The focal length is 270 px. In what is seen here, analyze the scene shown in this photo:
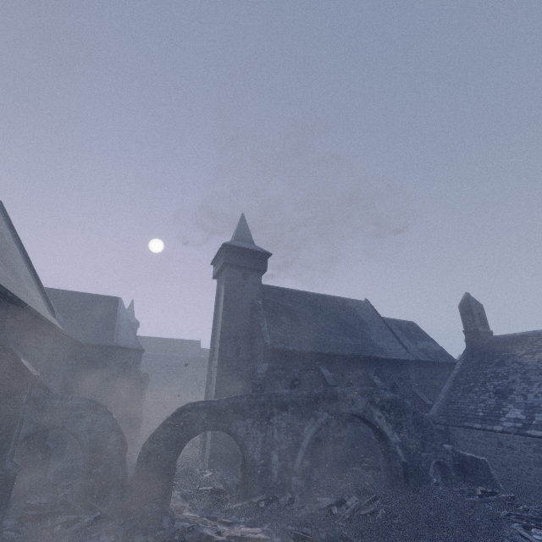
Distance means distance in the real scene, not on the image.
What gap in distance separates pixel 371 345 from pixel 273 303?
28.3 ft

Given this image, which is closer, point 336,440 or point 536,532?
point 536,532

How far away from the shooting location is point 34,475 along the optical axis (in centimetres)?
1138

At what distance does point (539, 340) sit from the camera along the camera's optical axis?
62.8ft

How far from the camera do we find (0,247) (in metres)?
10.7

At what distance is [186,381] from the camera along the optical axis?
124ft

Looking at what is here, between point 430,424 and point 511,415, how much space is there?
5083mm

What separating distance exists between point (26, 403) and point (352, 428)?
17.7 meters

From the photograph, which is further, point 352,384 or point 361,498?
point 352,384

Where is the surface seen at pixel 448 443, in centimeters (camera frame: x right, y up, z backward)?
(1174, -1141, -1794)

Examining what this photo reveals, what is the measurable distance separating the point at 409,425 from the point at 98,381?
70.5 ft

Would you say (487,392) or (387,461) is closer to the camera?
(387,461)

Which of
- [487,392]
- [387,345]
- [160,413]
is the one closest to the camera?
[487,392]

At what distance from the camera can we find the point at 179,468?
1529 cm

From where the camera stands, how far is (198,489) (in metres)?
12.6

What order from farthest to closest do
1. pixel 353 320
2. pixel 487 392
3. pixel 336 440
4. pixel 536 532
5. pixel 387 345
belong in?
pixel 353 320 → pixel 387 345 → pixel 487 392 → pixel 336 440 → pixel 536 532

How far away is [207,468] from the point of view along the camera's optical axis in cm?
1636

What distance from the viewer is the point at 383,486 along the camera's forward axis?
13641mm

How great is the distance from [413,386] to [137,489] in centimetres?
2015

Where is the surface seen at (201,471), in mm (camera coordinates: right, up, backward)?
(-3851, -11040, -14938)

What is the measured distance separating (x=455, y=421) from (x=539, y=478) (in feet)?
14.5

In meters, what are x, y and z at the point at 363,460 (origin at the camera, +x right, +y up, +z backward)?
(6.00, -12.26, -17.55)

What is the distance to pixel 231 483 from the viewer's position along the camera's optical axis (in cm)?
1333
